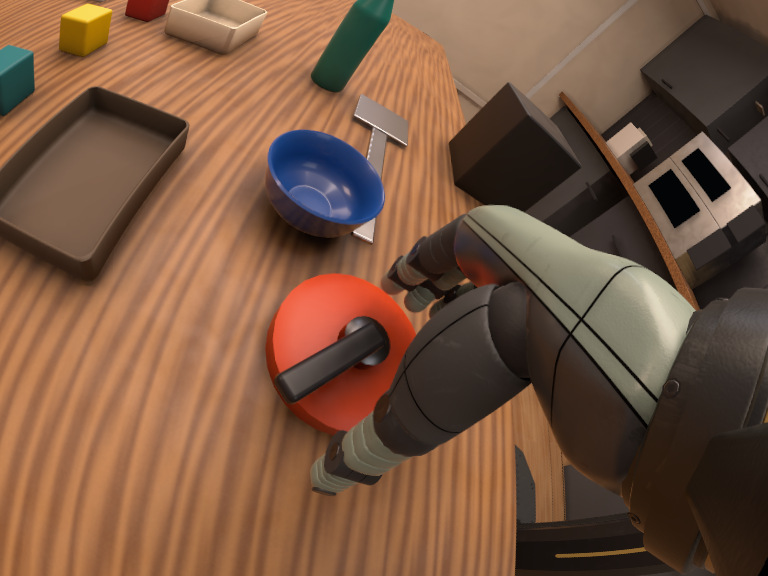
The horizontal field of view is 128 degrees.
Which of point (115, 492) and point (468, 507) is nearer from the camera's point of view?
point (115, 492)

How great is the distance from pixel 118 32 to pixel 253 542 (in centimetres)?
57.5

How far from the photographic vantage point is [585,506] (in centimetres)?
125.5

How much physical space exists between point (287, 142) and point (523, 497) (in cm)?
114.9

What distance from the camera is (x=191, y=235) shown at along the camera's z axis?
233mm

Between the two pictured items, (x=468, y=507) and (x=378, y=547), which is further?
(x=468, y=507)

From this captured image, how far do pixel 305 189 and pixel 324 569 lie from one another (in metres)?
0.313

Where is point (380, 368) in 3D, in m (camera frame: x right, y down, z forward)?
(-0.003, 0.058, 0.243)

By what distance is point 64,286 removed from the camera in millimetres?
159

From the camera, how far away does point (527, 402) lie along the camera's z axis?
1539 mm

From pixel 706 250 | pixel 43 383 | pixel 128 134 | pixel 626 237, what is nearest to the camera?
pixel 43 383

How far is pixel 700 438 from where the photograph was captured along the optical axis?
1.35 inches

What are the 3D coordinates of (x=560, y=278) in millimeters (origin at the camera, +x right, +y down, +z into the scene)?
(44, -2, 78)

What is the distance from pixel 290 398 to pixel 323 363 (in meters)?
0.028

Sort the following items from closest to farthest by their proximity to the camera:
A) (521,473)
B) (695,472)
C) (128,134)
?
(695,472) < (128,134) < (521,473)

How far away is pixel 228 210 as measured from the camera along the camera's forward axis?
0.859 ft

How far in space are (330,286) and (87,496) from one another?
22.0cm

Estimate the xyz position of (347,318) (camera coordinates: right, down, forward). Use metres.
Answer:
(-0.026, 0.022, 0.247)

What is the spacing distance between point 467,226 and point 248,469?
0.613 ft

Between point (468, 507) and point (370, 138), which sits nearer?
point (468, 507)

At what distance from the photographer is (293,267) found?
0.273 meters

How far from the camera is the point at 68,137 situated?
7.47 inches

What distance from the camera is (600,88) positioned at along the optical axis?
87.10 inches
